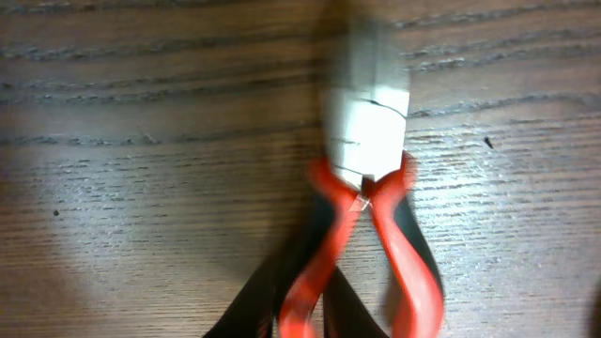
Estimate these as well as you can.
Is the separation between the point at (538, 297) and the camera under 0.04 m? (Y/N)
N.
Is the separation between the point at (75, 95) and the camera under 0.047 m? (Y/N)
N.
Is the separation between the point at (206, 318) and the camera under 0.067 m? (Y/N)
N.
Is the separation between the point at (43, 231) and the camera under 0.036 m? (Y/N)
N.
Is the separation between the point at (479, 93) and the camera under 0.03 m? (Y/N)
N.
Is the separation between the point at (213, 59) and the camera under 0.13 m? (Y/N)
Y.
